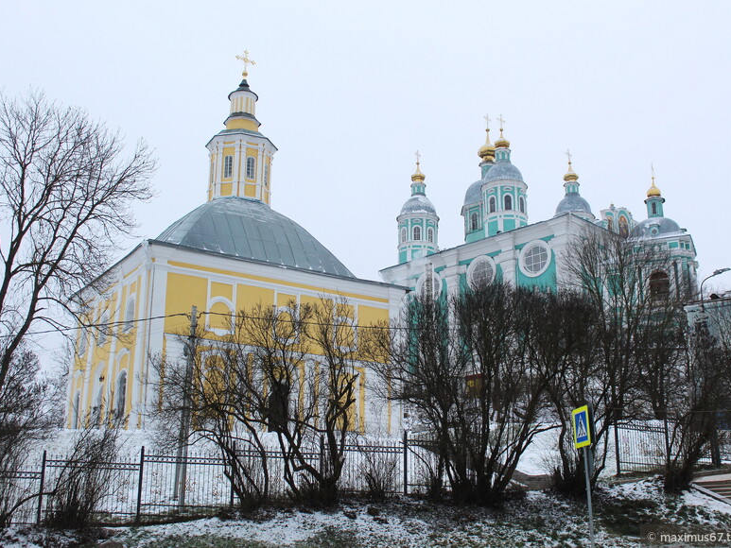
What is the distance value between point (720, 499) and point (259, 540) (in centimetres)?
969

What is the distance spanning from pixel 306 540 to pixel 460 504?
145 inches

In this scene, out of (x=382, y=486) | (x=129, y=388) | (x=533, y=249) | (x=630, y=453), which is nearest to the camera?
(x=382, y=486)

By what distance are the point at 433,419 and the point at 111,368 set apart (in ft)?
53.9

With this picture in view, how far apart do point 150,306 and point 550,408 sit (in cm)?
1456

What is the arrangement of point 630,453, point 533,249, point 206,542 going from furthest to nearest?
1. point 533,249
2. point 630,453
3. point 206,542

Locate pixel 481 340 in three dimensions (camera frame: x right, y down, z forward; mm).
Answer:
(2424, 1389, 15983)

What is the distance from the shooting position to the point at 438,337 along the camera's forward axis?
52.9ft

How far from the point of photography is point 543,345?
16.2 meters

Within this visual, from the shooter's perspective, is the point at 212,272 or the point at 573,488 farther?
the point at 212,272

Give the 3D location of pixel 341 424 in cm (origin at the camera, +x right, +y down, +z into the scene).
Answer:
(-57, 367, 1875)

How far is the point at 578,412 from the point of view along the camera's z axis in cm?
1132

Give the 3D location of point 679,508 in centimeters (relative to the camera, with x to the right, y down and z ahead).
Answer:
(619, 463, 1504)

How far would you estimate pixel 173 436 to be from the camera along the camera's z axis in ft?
48.3

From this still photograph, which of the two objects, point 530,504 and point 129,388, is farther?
point 129,388

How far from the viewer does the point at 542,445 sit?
2045 centimetres

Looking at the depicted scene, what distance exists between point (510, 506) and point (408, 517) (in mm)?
2367

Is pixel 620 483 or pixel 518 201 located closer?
pixel 620 483

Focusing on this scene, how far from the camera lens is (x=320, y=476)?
14475mm

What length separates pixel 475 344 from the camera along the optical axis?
52.7 ft

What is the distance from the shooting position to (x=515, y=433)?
618 inches

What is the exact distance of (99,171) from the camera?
13698 millimetres

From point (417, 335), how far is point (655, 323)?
9312 millimetres
